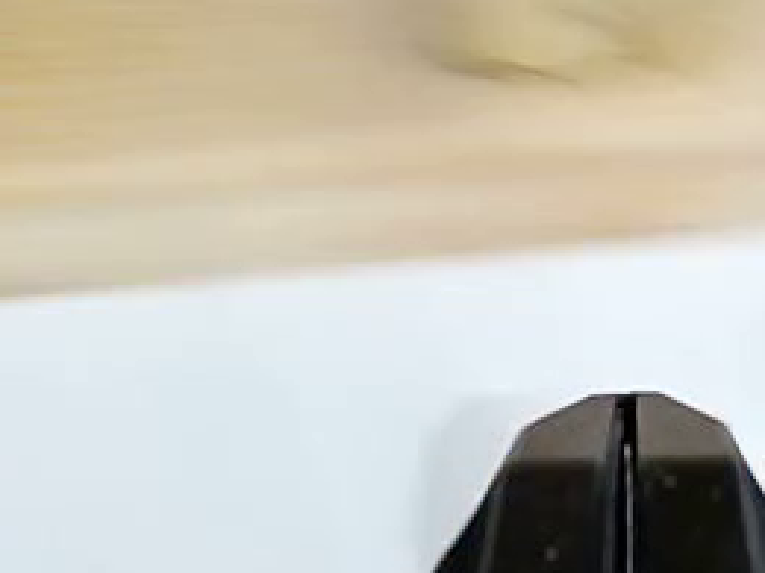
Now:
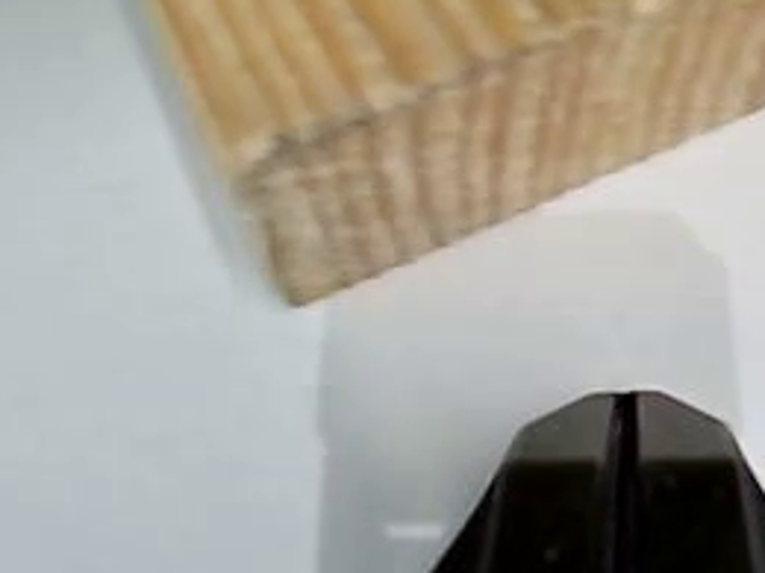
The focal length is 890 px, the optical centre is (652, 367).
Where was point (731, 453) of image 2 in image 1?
on the gripper
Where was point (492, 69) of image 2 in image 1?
moved
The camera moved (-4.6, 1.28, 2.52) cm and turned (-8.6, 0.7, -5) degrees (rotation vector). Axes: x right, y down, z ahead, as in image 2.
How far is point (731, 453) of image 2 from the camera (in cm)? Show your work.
Match in image 1: it moves with the camera, so can't triangulate
Depth ≈ 8.4 cm
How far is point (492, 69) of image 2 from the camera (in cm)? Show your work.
Match in image 1: it moved, so can't triangulate
Depth ≈ 9.9 cm
